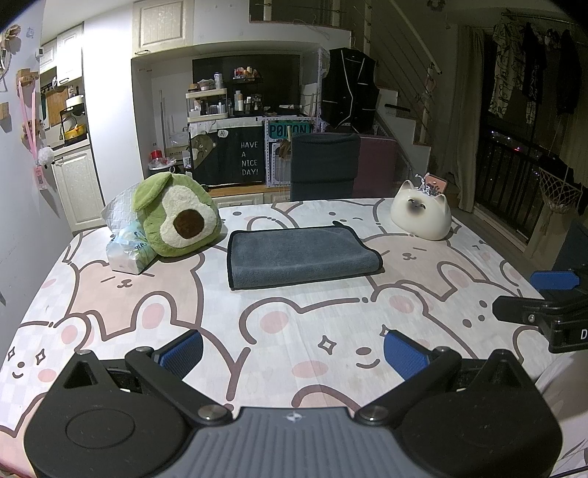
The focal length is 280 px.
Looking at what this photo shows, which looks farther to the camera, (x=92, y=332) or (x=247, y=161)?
(x=247, y=161)

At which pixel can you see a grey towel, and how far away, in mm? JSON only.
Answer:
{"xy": [300, 256], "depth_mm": 552}

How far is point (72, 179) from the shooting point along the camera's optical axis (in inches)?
67.50

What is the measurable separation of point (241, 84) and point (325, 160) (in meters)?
1.19

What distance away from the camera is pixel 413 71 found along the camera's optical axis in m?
1.79

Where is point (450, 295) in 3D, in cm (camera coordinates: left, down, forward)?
(-31.4, 5.2, 48.1)

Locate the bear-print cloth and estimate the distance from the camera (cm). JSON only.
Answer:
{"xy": [279, 327], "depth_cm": 42.1}

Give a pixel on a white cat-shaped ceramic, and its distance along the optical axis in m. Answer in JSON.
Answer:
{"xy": [422, 215], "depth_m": 0.623}

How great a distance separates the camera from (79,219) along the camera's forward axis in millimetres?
1962

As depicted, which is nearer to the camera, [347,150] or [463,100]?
[347,150]

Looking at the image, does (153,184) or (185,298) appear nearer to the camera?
(185,298)

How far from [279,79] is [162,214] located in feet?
7.14

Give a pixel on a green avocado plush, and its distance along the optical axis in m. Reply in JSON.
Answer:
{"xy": [176, 217], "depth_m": 0.526}

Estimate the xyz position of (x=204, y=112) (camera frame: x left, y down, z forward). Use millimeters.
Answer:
(699, -1240, 1843)

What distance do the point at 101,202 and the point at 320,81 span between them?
2.09m

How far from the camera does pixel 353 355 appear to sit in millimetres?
379

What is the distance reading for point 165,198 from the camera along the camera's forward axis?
1.692ft

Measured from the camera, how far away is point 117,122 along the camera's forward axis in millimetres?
1571

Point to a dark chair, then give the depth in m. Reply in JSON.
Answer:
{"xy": [325, 167], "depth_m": 1.359}

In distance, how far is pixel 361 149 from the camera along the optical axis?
1.91 m

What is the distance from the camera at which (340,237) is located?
2.014 feet

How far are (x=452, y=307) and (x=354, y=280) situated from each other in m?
0.20

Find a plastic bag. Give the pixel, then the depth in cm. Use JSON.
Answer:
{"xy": [126, 246], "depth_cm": 48.0}
